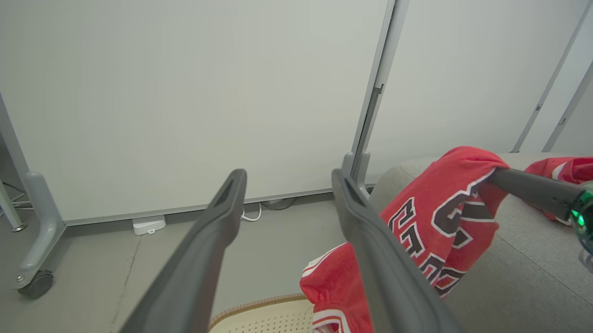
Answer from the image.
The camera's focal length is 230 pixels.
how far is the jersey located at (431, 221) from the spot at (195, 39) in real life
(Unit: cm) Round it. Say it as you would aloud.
Sixty-one centimetres.
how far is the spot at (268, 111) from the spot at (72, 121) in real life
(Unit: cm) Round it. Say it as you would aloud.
Forty-nine centimetres.
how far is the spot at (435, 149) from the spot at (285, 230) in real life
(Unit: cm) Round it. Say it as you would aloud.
Seventy-nine centimetres.
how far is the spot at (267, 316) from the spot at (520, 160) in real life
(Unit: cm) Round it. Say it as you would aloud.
Eighty-one centimetres.
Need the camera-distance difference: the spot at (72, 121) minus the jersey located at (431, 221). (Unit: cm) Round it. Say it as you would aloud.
Thirty-four centimetres.
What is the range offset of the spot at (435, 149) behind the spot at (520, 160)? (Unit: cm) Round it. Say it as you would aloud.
Forty centimetres.
